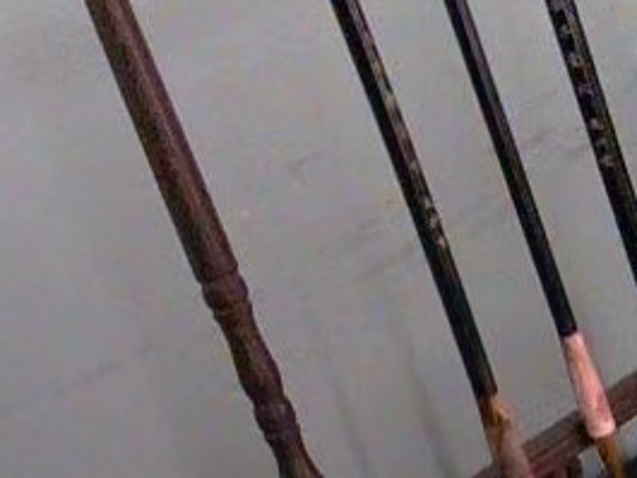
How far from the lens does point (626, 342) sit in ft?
1.656

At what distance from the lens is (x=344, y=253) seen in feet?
1.393

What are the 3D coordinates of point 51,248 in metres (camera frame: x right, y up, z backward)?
(-0.104, -0.004, -0.364)

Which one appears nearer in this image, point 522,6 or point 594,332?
point 522,6

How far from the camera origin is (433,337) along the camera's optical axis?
17.75 inches

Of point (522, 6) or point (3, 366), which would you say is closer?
point (3, 366)

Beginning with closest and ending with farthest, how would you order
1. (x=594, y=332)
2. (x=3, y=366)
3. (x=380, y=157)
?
(x=3, y=366) < (x=380, y=157) < (x=594, y=332)

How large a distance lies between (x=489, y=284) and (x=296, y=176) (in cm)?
11.4

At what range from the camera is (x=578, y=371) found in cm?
32.0

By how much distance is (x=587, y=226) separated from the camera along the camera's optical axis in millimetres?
484

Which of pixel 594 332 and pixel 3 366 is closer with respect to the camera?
pixel 3 366

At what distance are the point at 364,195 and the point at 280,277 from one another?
53 mm

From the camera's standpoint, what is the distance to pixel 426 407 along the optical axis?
45.3 cm

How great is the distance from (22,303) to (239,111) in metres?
0.118

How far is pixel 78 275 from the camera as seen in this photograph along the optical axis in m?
0.369

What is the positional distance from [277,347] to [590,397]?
144 millimetres

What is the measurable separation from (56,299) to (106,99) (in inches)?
3.16

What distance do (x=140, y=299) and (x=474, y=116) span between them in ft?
0.573

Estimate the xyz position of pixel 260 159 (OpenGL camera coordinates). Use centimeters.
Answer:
(-2.5, 3.2, -40.2)

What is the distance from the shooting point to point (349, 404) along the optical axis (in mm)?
432

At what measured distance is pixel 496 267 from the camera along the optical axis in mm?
463

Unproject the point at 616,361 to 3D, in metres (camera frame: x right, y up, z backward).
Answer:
(0.151, -0.064, -0.504)

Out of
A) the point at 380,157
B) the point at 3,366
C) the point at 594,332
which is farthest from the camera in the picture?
the point at 594,332
